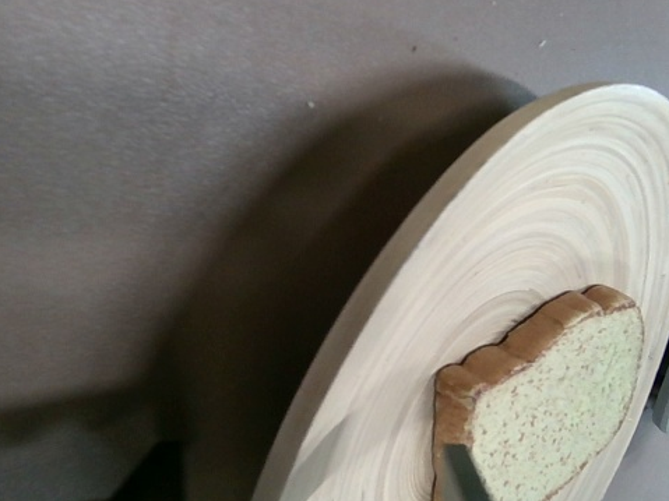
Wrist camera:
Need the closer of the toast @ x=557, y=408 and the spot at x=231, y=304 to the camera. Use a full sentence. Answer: Depth-wise, of the toast @ x=557, y=408 and the spot at x=231, y=304, the nearer is the spot at x=231, y=304.
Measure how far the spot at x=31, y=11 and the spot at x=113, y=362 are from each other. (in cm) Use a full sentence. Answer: The direct distance between the spot at x=31, y=11 and the spot at x=113, y=362 works out to 7.7 cm.
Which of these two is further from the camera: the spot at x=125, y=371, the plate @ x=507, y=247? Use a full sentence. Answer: Ranking the spot at x=125, y=371 and the plate @ x=507, y=247 by depth, the farther comes out as the plate @ x=507, y=247.
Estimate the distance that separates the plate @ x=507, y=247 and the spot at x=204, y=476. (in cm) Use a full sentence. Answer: Measured in 3D, the distance from the plate @ x=507, y=247 to the spot at x=204, y=476 is 13.4 cm.
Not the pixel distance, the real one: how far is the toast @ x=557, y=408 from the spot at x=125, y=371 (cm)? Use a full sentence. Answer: The direct distance between the toast @ x=557, y=408 and the spot at x=125, y=371 works out to 20.0 cm.
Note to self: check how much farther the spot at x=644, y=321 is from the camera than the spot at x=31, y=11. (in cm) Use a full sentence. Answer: The spot at x=644, y=321 is farther from the camera than the spot at x=31, y=11 by 19.8 cm.
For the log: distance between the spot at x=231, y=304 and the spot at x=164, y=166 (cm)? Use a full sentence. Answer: The 3D distance between the spot at x=231, y=304 and the spot at x=164, y=166 comes to 4.3 cm.
